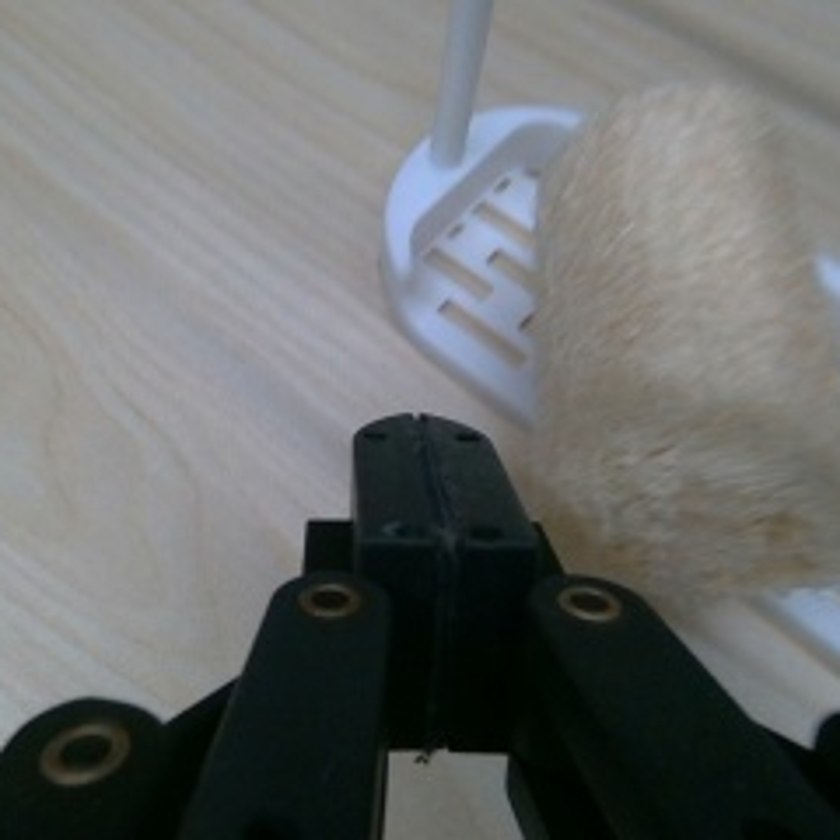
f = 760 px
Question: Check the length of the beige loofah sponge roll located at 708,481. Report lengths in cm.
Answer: About 8.3 cm

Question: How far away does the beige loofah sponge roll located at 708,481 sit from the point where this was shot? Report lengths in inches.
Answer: About 4.1 in

